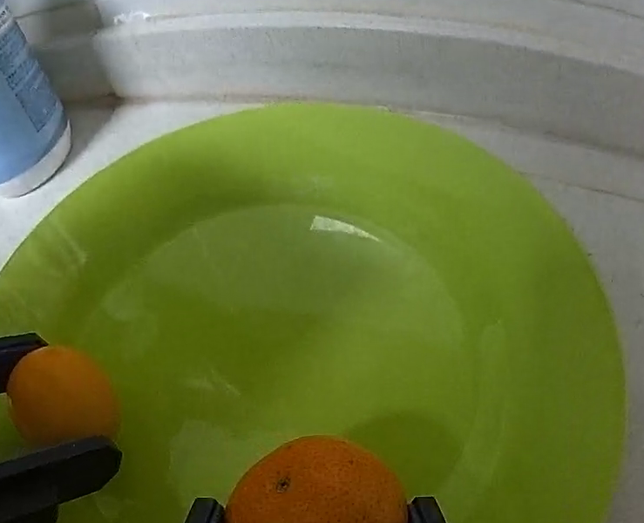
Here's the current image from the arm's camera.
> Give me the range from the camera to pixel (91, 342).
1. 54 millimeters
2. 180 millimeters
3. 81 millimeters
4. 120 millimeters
2
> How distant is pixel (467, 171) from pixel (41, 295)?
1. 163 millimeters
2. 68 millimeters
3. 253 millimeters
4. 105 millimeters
1
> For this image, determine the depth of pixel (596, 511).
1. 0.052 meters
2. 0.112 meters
2
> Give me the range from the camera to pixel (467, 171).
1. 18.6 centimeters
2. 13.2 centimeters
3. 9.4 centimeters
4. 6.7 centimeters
1
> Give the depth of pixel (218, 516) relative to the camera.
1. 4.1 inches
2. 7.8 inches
1
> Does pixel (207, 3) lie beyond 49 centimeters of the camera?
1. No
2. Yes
1
